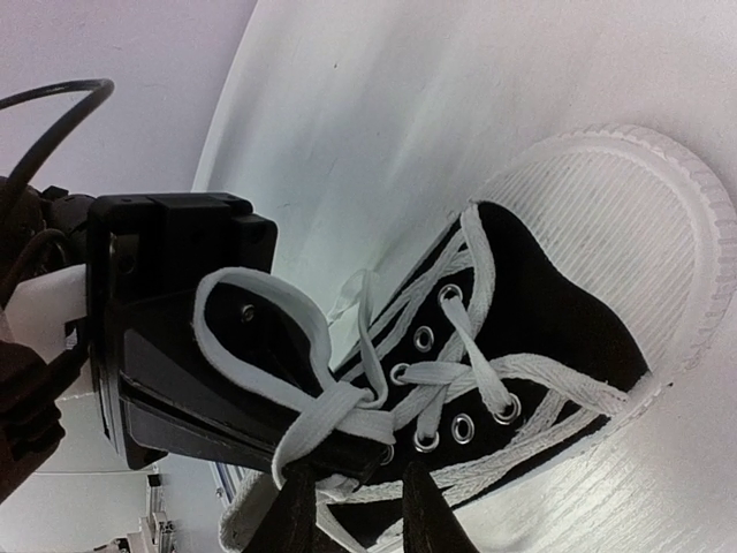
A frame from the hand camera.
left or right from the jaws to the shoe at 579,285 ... right
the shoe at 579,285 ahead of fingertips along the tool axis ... 1.9cm
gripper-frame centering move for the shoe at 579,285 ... right 5.4cm and up 4.5cm
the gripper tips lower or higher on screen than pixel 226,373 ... lower
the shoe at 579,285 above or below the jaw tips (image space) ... above
